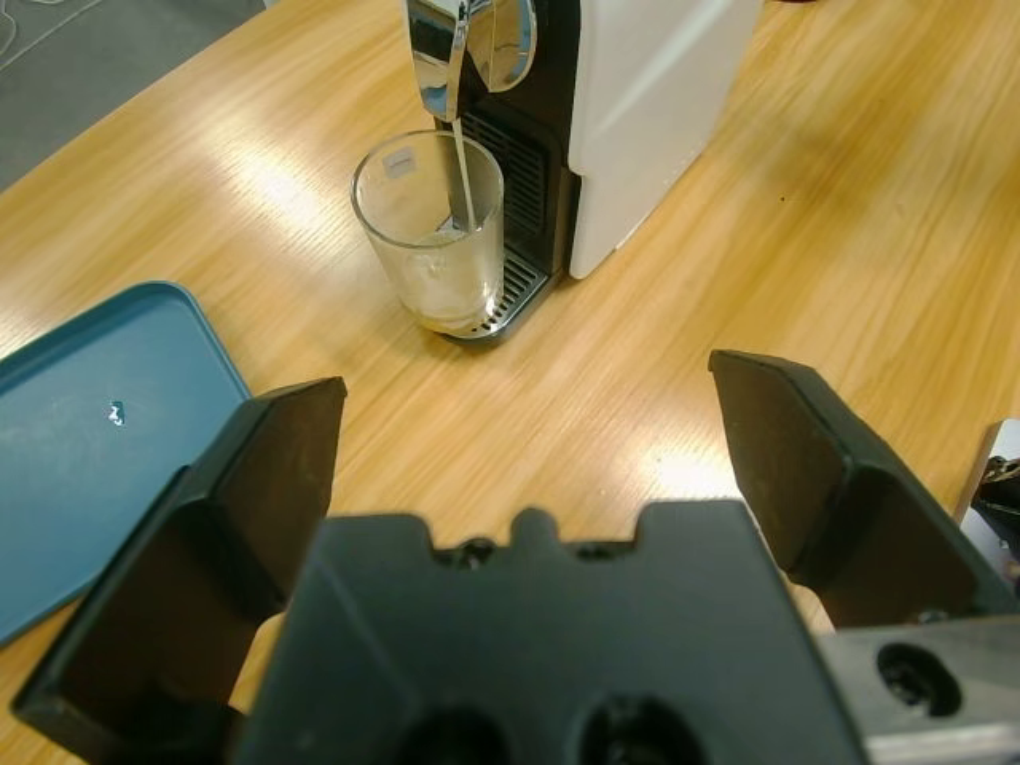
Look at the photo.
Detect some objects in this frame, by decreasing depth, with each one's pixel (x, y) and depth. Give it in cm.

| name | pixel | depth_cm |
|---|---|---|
| clear glass cup | [432, 217] | 29.6 |
| blue tray | [98, 413] | 29.5 |
| white coffee machine | [590, 112] | 20.0 |

